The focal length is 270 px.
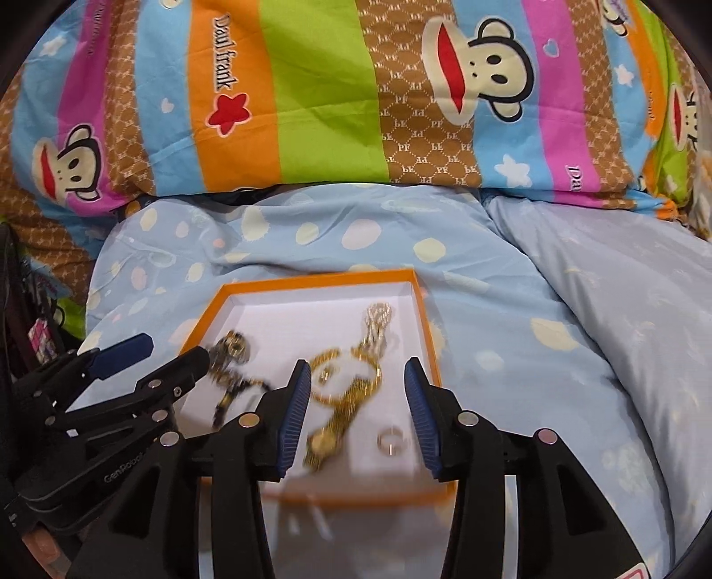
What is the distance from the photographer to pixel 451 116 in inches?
12.48

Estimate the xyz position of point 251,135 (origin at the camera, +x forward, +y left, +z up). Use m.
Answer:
(0.322, 0.151, 0.233)

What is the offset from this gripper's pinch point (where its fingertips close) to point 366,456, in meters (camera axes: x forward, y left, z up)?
(0.022, -0.004, -0.061)

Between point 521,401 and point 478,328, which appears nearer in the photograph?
point 521,401

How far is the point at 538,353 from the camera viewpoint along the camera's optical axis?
0.187m

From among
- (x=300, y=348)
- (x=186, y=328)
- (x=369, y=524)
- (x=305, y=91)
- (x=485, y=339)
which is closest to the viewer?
(x=369, y=524)

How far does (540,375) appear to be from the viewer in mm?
172

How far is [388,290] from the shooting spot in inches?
10.58

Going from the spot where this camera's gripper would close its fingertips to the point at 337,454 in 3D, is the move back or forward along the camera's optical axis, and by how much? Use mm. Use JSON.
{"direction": "forward", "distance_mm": 25}

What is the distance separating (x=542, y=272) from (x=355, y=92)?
1.083 ft

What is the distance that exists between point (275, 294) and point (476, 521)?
0.877ft

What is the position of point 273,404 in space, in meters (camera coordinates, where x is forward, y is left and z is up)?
(0.089, 0.030, -0.037)

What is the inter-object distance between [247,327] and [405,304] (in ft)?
0.511

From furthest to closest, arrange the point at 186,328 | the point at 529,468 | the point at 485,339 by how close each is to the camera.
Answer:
1. the point at 186,328
2. the point at 485,339
3. the point at 529,468

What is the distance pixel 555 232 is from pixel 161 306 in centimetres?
52.5

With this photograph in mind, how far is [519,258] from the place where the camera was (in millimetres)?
277

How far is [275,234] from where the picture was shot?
0.372 metres

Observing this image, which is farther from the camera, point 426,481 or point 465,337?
point 465,337

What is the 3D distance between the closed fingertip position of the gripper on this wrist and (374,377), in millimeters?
75

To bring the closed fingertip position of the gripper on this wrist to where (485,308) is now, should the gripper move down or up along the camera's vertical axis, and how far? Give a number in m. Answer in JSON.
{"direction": "up", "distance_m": 0.028}

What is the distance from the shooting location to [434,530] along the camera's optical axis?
10.5 centimetres

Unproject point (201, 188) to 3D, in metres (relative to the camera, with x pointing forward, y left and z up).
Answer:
(0.366, 0.250, 0.178)

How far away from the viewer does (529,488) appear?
0.054 meters

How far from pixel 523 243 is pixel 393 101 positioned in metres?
0.255

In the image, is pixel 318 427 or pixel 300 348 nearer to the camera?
pixel 318 427

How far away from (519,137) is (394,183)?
0.236m

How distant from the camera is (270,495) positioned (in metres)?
0.131
